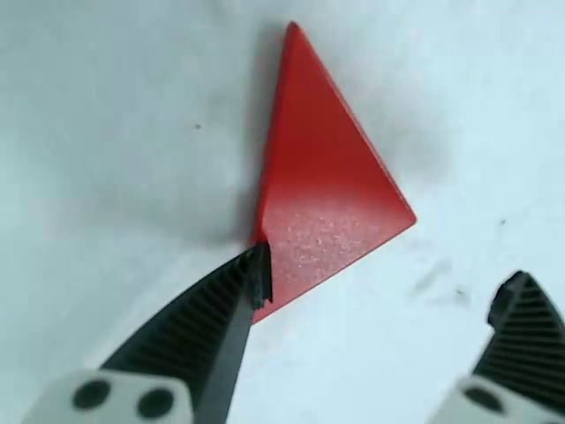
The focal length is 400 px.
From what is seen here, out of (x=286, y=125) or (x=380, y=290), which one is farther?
(x=380, y=290)

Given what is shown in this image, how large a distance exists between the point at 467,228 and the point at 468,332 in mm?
54

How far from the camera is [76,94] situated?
9.9cm

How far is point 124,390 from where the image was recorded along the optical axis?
73 mm

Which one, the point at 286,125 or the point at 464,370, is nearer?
the point at 286,125

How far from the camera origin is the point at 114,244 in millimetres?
117

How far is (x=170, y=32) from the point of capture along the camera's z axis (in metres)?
0.099

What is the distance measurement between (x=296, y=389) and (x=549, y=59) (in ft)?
0.498

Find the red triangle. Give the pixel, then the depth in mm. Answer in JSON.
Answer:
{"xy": [327, 177], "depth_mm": 120}

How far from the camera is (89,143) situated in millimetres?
104

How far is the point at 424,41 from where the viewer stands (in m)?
0.118

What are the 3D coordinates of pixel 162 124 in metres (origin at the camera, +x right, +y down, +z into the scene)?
(-0.035, -0.024, 0.107)

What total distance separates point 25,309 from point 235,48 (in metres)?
0.097

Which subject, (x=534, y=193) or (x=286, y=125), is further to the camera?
(x=534, y=193)

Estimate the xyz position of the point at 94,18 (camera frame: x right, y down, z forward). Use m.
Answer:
(-0.046, -0.045, 0.093)

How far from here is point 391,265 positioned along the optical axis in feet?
0.491

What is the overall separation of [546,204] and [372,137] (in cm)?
8.5

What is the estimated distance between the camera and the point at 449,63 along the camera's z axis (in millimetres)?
123
